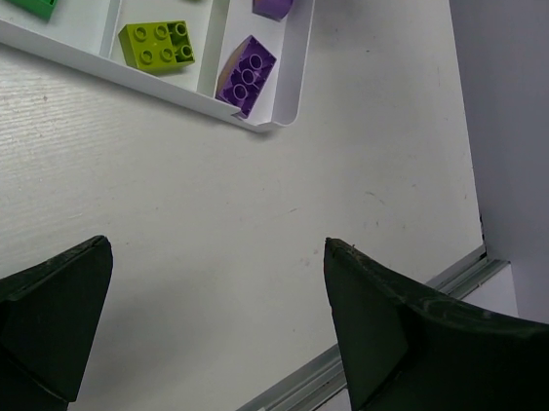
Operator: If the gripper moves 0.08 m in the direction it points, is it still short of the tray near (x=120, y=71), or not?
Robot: yes
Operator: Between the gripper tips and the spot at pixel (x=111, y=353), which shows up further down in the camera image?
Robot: In the camera image, the spot at pixel (x=111, y=353) appears further down.
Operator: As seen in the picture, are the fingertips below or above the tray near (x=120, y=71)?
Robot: In the picture, the fingertips are below the tray near (x=120, y=71).
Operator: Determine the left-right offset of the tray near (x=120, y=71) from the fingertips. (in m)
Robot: It comes to 0.070 m to the left.
